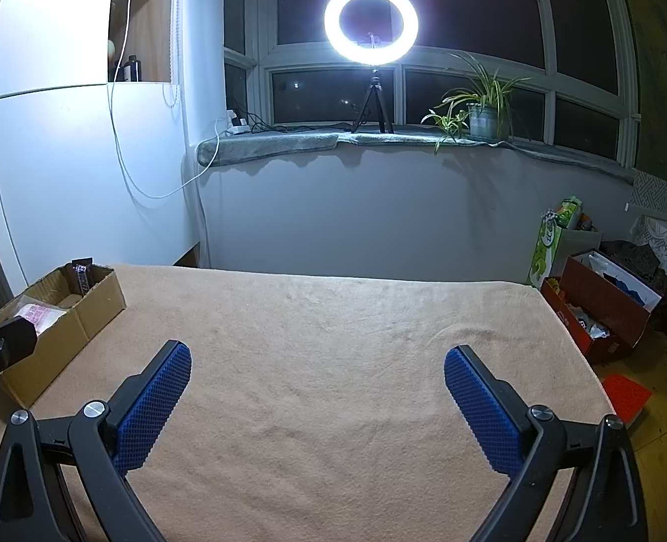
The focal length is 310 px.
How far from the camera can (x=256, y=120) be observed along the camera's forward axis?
124.7 cm

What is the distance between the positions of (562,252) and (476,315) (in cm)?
60.8

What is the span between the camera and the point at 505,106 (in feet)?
2.18

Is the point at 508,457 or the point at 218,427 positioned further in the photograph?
the point at 218,427

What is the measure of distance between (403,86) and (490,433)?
5.304ft

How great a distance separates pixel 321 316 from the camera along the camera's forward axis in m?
0.41

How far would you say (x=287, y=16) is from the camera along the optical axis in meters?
1.17

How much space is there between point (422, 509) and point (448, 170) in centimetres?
80.3

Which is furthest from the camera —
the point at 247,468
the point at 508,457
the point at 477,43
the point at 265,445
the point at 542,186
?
the point at 477,43

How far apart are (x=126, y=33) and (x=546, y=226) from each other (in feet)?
4.78

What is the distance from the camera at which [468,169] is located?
0.77m

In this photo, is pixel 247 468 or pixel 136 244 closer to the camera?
pixel 247 468

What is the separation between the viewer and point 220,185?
863mm

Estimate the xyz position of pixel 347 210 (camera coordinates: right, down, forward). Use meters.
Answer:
(0.041, -0.171, 0.863)

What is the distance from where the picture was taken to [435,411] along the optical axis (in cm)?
26.3

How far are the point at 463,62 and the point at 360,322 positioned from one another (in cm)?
154.6

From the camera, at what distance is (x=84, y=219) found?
1.521ft

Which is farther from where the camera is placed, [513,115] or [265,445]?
[513,115]

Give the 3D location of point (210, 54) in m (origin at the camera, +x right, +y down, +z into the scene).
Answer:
(-0.427, -0.766, 0.823)

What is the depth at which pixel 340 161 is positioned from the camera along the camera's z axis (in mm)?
805

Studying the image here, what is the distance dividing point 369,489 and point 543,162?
944 millimetres

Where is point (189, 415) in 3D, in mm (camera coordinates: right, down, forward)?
(-138, 143, 253)

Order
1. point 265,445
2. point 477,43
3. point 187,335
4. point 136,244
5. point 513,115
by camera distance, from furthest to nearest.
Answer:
point 513,115
point 477,43
point 136,244
point 187,335
point 265,445
